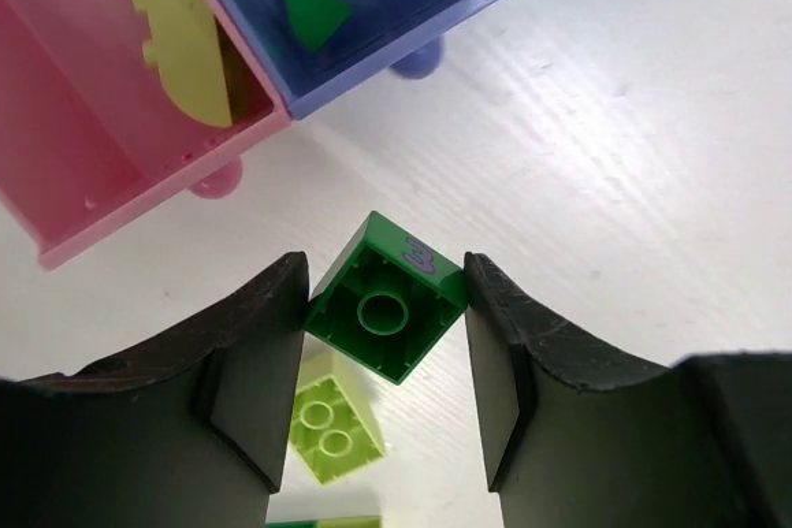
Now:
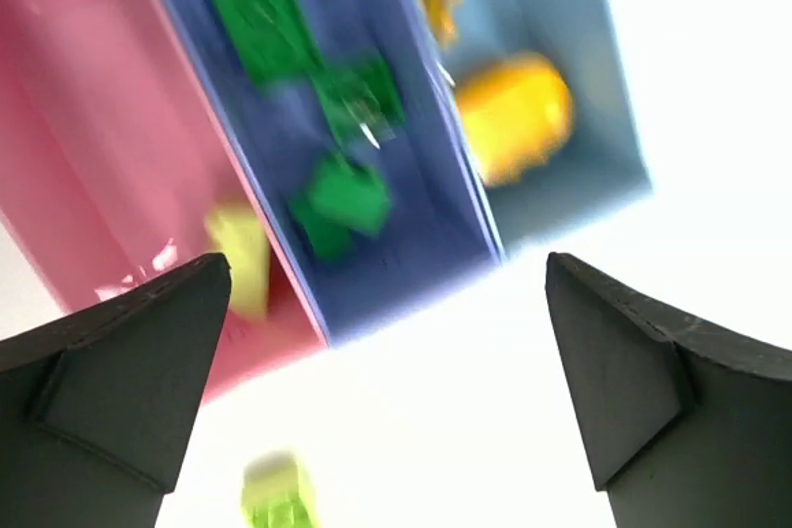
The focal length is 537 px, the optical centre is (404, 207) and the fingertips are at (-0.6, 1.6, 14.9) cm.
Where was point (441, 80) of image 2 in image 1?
out of view
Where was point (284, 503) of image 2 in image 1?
[321, 401]
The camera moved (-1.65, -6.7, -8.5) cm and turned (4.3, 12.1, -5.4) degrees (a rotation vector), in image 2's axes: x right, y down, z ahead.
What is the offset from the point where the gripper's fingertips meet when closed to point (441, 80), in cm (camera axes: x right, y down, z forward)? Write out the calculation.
Match in image 1: out of view, so can't triangulate
Depth by eye: about 19.0 cm
Right of the camera = (x - centre x) * depth / focal length = (441 - 404) * 19.0 / 537 = 1.3 cm
Down from the camera = (y - centre y) * depth / focal length = (80 - 207) * 19.0 / 537 = -4.5 cm
Offset = (right, down, depth) - fingertips = (1.3, -4.5, 19.0) - (-0.6, 1.6, 14.9) = (1.9, -6.1, 4.1) cm
Is that point where the fingertips would close? no
